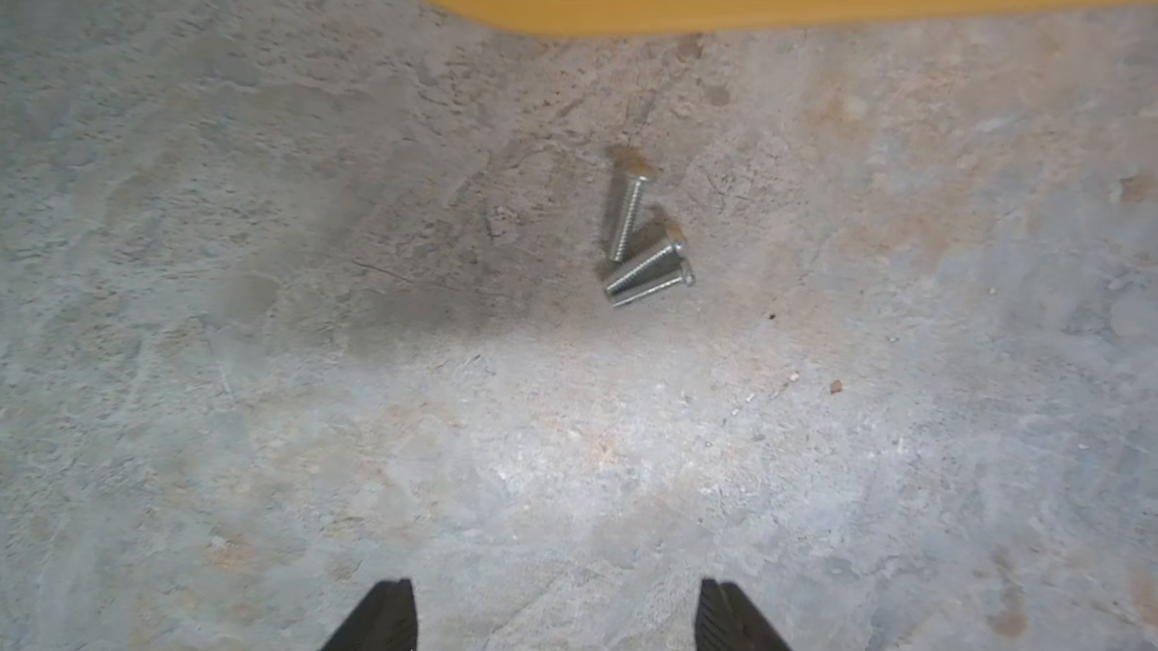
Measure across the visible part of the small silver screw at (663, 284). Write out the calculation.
Physical span ≈ 2.1 cm
Edges: (618, 307), (692, 270)
Apparent span = √((692 − 618)² + (307 − 270)²) = 83 px
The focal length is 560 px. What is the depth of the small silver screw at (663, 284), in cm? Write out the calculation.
Distance = focal length × physical span ÷ apparent span = 560 × 2.1 ÷ 83 = 14.2 cm
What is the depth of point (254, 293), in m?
0.148
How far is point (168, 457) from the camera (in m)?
0.158
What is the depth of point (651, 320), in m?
0.149
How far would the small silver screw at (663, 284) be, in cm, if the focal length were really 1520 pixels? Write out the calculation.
Distance = focal length × physical span ÷ apparent span = 1520 × 2.1 ÷ 83 = 38.5 cm
